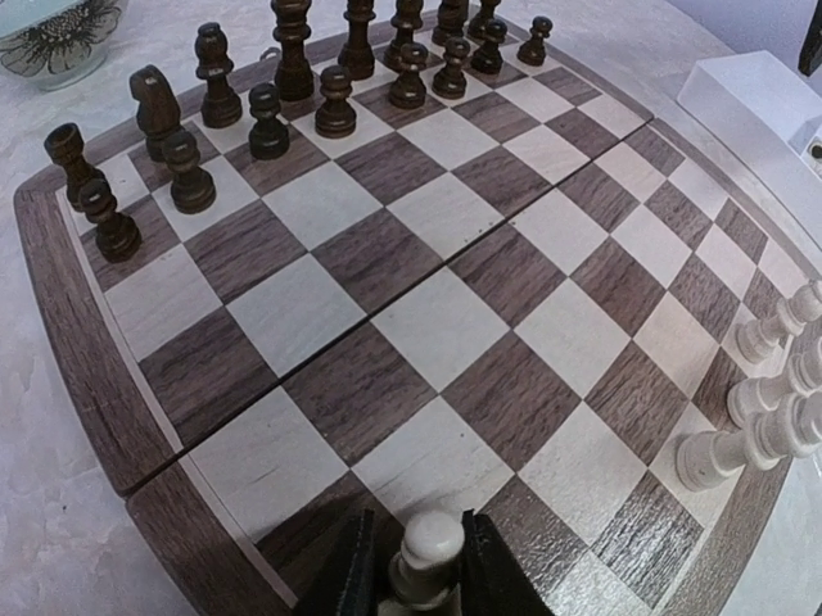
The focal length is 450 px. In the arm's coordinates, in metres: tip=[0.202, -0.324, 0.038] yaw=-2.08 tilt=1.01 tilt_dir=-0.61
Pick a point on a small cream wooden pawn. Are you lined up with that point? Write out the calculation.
Small cream wooden pawn: at (758, 339)
Where the gripper would land if lowered straight down: (417, 533)
Error right in the image ≈ 0.129 m
Error up in the image ≈ 0.052 m
Image right, in the arm's axes = (cos(yaw), sin(yaw)) = (cos(-2.08), sin(-2.08)) = (-0.487, -0.873)
Image up, in the arm's axes = (-sin(yaw), cos(yaw)) = (0.873, -0.487)
Move = error right × image right + error up × image up = 0.129 × (-0.487, -0.873) + 0.052 × (0.873, -0.487) = (-0.017, -0.138) m
Target = tip + move = (0.202, -0.324) + (-0.017, -0.138) = (0.185, -0.462) m
Distance to move = √((-0.017)² + (-0.138)²) = 0.139 m
Lined up (within 0.02 m)? 0.139 ≥ 0.02, so no
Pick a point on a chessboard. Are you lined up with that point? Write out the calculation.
Chessboard: at (472, 302)
Where the gripper would land if lowered straight down: (417, 533)
Error right in the image ≈ 0.018 m
Error up in the image ≈ 0.066 m
Image right, in the arm's axes = (cos(yaw), sin(yaw)) = (cos(-2.08), sin(-2.08)) = (-0.487, -0.873)
Image up, in the arm's axes = (-sin(yaw), cos(yaw)) = (0.873, -0.487)
Move = error right × image right + error up × image up = 0.018 × (-0.487, -0.873) + 0.066 × (0.873, -0.487) = (0.049, -0.048) m
Target = tip + move = (0.202, -0.324) + (0.049, -0.048) = (0.251, -0.372) m
Distance to move = √(0.049² + (-0.048)²) = 0.069 m
Lined up (within 0.02 m)? 0.069 ≥ 0.02, so no
